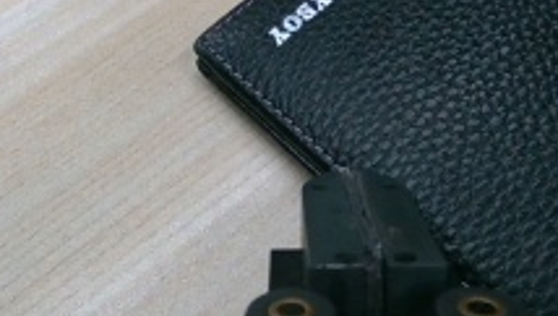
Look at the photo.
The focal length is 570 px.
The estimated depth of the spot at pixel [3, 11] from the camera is 0.137 metres.
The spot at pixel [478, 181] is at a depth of 0.112 metres.
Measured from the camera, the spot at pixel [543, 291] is 0.105 metres away.
